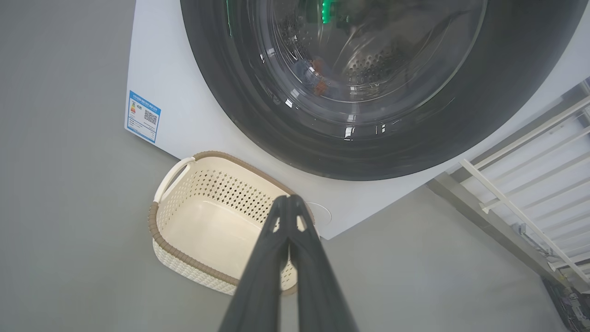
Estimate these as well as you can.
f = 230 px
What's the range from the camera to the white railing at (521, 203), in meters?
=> 1.478m.
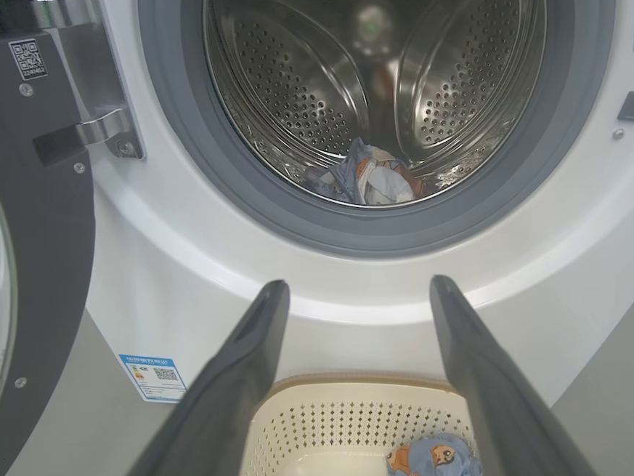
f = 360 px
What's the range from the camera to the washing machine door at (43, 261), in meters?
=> 0.249m.
